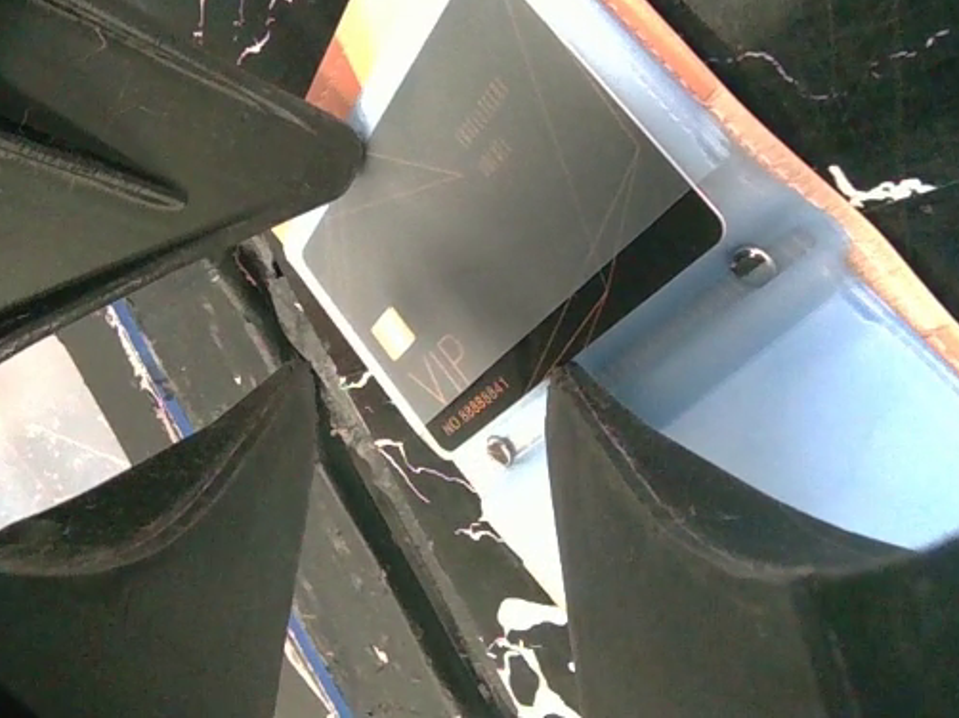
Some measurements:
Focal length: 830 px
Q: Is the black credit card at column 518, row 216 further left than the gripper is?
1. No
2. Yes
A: 1
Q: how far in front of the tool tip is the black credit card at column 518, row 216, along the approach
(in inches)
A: 0.6 inches
